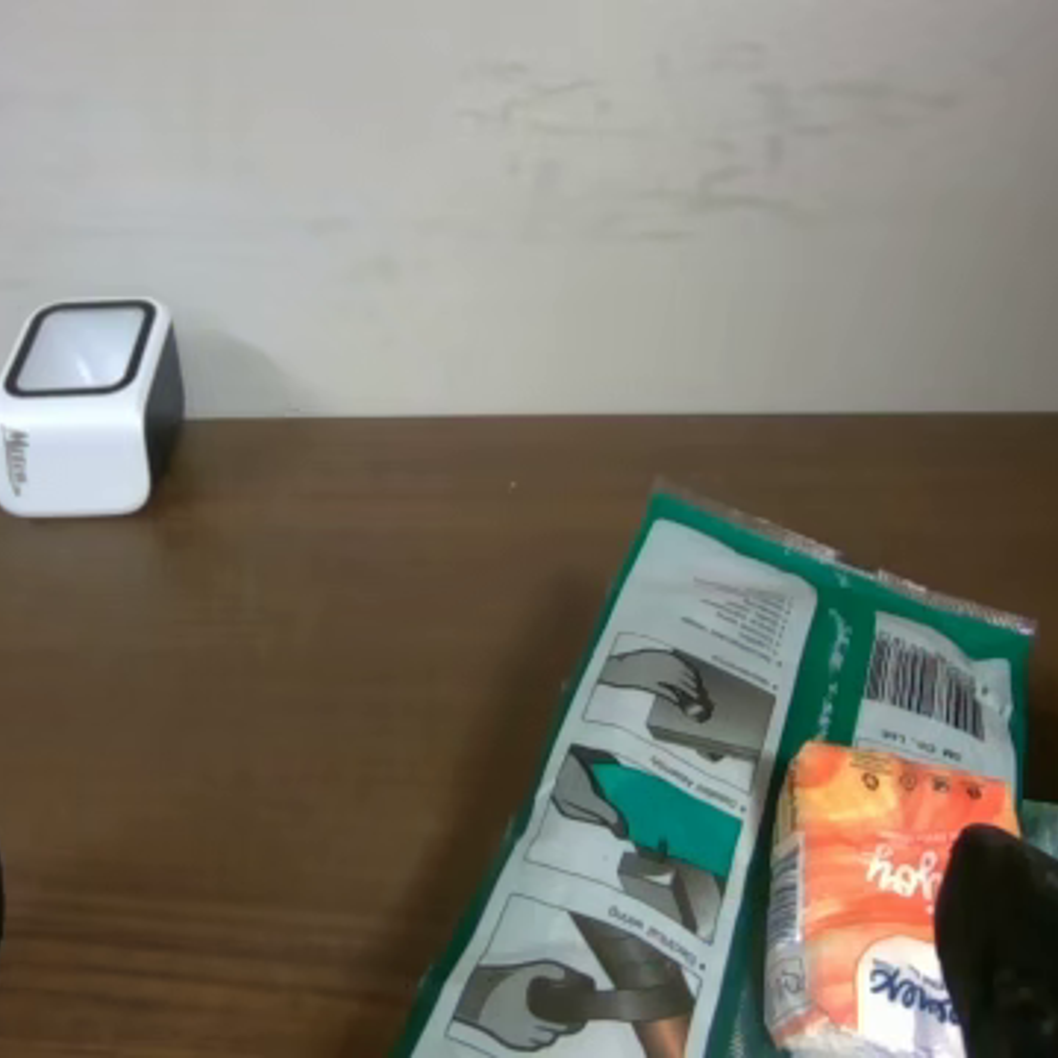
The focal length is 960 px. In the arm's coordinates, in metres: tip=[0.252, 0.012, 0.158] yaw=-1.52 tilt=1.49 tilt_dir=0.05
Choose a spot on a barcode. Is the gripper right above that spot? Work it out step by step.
Barcode: pixel (918, 680)
Where the gripper would land: below the image
Gap right in the image ≈ 0.144 m
Gap up in the image ≈ 0.176 m
Image right, in the arm's axes = (cos(yaw), sin(yaw)) = (cos(-1.52), sin(-1.52)) = (0.051, -0.999)
Image up, in the arm's axes = (-sin(yaw), cos(yaw)) = (0.999, 0.051)
Move = gap right × image right + gap up × image up = 0.144 × (0.051, -0.999) + 0.176 × (0.999, 0.051) = (0.183, -0.135) m
Goal = tip + move = (0.252, 0.012) + (0.183, -0.135) = (0.435, -0.123) m
Length of the move = √(0.183² + (-0.135)²) = 0.227 m
Lined up (within 0.02 m)? 0.227 ≥ 0.02, so no
